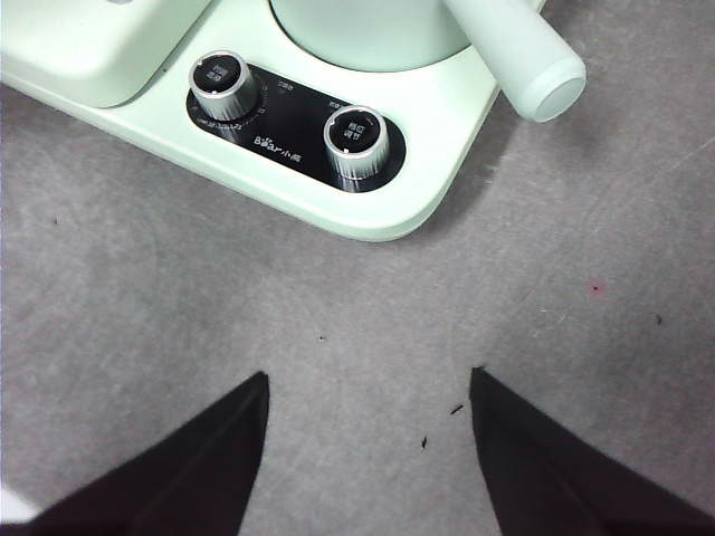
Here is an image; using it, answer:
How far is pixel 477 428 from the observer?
11.2 centimetres

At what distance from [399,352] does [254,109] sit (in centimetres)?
16.3

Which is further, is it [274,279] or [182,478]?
[274,279]

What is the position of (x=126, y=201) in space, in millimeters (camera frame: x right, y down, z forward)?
(-164, -44, 346)

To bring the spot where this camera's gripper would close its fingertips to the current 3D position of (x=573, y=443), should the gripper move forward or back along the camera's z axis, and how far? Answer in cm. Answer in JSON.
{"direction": "back", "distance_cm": 3.8}

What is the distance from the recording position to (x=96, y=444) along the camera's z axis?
28.9 cm

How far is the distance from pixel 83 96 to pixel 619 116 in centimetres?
33.3

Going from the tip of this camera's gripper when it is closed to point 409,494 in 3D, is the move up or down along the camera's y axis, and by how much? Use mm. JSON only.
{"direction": "down", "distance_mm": 90}

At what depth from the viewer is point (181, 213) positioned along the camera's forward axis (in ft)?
1.113

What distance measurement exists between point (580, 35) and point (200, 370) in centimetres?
34.3

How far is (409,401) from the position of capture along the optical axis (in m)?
0.283

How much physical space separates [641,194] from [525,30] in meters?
0.154

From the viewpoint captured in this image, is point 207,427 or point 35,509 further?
point 35,509

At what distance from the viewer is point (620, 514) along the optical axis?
67 mm

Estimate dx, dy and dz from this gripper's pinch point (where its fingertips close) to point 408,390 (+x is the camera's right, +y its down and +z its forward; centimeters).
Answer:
(2.3, 4.1, 16.2)

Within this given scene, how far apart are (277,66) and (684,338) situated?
281 millimetres

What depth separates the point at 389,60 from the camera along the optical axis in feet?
0.940

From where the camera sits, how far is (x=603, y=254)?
0.302 m

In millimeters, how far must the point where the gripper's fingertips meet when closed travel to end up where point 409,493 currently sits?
170

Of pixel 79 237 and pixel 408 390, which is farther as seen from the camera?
pixel 79 237

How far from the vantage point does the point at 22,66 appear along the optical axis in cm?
29.5

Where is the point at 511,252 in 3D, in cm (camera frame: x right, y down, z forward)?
(8.8, -0.8, 30.8)

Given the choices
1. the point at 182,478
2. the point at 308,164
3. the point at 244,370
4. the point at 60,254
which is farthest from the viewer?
the point at 60,254

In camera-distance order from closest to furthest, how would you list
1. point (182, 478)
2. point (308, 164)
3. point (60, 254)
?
1. point (182, 478)
2. point (308, 164)
3. point (60, 254)

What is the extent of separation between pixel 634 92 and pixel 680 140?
0.148 feet

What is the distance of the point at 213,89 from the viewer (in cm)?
27.5

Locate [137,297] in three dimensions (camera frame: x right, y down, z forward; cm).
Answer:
(-14.4, 2.0, 32.0)
